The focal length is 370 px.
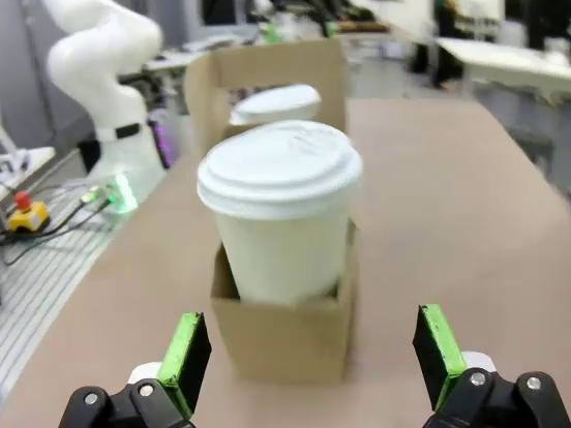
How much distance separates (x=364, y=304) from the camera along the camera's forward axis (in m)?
0.325

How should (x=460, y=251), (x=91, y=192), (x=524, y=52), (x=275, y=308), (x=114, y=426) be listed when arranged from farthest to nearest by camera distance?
(x=524, y=52)
(x=91, y=192)
(x=460, y=251)
(x=275, y=308)
(x=114, y=426)

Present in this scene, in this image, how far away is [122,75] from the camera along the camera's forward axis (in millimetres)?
690

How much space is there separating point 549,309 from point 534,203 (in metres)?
0.197

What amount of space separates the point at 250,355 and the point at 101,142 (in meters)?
0.645

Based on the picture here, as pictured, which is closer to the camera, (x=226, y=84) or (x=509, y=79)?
(x=226, y=84)

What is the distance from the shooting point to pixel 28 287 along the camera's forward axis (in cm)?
60.7

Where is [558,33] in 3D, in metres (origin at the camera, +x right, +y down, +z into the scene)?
(3.191, -2.146, 3.224)

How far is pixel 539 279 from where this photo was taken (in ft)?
1.030

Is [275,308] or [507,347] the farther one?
[507,347]

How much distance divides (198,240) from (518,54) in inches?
71.14

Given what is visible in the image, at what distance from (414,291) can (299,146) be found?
0.199 metres

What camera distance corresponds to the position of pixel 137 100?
70.9 cm

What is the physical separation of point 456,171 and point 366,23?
1791 mm

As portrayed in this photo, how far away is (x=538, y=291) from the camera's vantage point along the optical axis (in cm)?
30.3

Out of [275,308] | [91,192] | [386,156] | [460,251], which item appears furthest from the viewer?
[91,192]

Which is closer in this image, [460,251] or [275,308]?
[275,308]

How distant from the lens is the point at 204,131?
0.221 meters

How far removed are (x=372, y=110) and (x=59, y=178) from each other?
3.135 metres

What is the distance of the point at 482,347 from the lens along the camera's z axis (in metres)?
0.265

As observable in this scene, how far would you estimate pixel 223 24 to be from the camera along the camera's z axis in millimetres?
2789

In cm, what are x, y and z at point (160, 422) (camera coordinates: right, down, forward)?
(-3.1, 5.1, 8.0)

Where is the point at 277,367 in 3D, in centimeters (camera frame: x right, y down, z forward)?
(-0.6, 10.9, 25.4)
